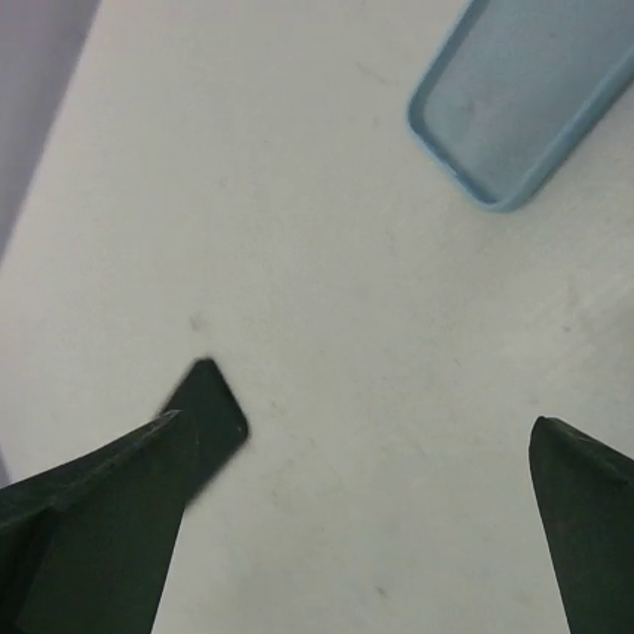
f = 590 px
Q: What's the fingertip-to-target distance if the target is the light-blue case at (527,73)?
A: 17.7 cm
